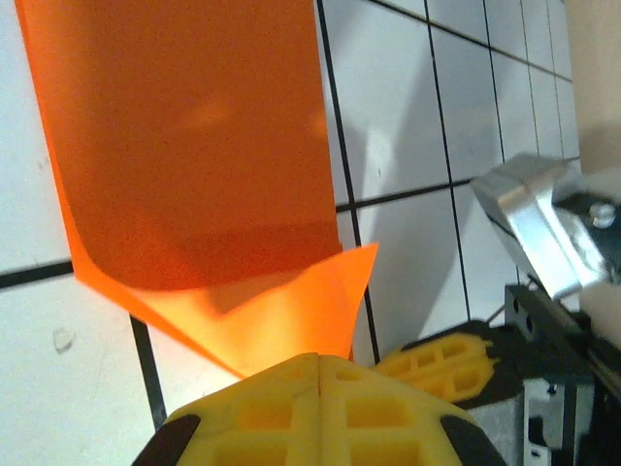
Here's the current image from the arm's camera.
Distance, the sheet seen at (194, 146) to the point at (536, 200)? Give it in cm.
10.4

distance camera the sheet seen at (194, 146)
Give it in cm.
12.0

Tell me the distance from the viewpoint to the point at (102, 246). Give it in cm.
10.0

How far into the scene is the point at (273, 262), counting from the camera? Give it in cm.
13.8

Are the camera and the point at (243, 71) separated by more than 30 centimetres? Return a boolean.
false

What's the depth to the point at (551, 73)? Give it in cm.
43.3

